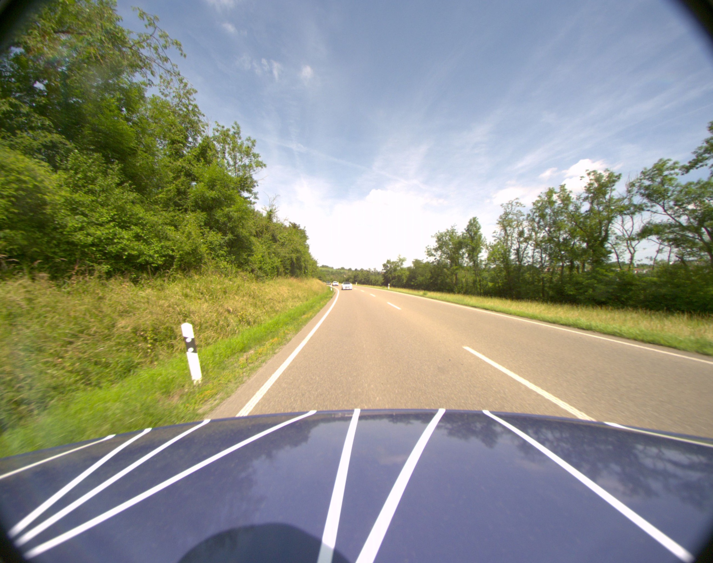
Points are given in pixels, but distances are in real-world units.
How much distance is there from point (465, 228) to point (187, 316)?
5035 centimetres

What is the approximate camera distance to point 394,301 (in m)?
19.0

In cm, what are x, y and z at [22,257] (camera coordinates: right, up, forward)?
(-725, 58, 542)

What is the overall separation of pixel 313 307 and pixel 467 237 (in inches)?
1589

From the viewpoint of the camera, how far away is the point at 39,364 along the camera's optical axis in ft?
12.3

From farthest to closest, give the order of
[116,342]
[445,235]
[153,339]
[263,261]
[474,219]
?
[445,235], [474,219], [263,261], [153,339], [116,342]

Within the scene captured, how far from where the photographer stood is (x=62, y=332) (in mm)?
4355

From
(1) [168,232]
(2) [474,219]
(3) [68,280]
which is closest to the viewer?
(3) [68,280]

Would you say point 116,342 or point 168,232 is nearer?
point 116,342

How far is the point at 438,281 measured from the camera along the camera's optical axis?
65.1 meters

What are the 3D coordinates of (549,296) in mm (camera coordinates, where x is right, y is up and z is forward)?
(25284, -1573, 33100)

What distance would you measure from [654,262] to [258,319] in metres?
46.3

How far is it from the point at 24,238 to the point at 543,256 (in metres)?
47.2

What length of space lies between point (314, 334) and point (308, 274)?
117 ft

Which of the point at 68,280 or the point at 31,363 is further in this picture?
the point at 68,280

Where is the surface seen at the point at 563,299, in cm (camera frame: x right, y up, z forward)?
(2545, -187, 3098)

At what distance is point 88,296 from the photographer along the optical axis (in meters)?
5.78

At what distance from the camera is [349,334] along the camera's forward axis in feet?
25.9

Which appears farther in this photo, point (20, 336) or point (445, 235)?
point (445, 235)

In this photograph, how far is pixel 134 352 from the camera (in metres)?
5.12

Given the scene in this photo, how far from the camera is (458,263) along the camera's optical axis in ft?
175

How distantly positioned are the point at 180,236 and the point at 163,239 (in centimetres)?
123

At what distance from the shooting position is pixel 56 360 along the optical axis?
3.93 metres
